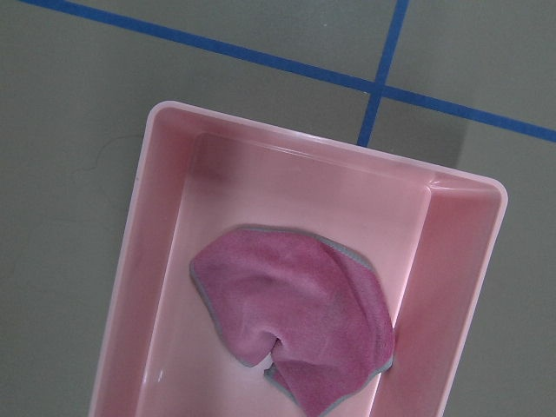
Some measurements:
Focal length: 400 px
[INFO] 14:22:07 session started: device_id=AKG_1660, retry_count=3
<question>How far from the camera would you say the spot at [385, 70] is? Use mm.</question>
<answer>358</answer>
<question>How far from the camera would you say the spot at [63, 53] is? Use mm.</question>
<answer>355</answer>
<question>How far into the scene is the pink bin @ [164, 261], counting from the camera? Use mm.</question>
<answer>368</answer>
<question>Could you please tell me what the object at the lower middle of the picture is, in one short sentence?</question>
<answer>It is a pink cloth with a grey edge.</answer>
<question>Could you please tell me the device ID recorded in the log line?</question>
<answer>AKG_1660</answer>
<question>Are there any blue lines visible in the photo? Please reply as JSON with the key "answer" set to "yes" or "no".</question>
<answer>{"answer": "yes"}</answer>
<question>Camera distance of the pink cloth @ [294, 321]? Use mm.</question>
<answer>310</answer>
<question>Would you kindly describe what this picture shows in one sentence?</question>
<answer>A crumpled pink cloth lies inside a pink rectangular bin on a grey surface, seen from above.</answer>
